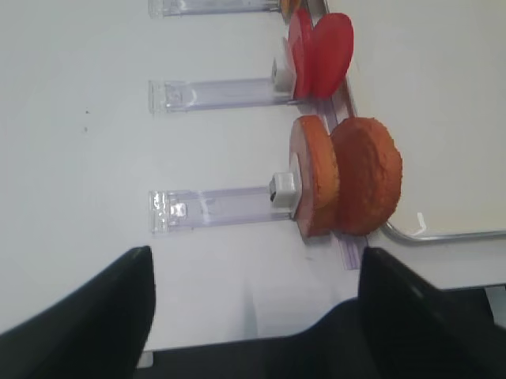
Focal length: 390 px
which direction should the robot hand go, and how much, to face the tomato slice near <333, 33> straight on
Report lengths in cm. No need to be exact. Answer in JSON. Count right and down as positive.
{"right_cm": 7, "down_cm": -6}

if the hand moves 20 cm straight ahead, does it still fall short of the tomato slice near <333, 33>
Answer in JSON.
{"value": true}

